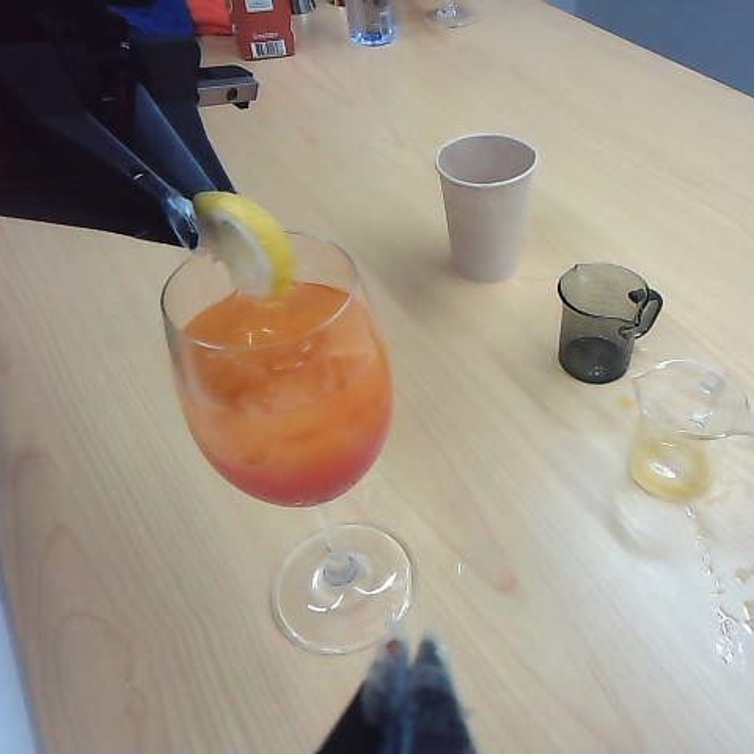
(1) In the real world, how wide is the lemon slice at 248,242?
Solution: 2.4 cm
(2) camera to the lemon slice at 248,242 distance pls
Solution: 24.7 cm
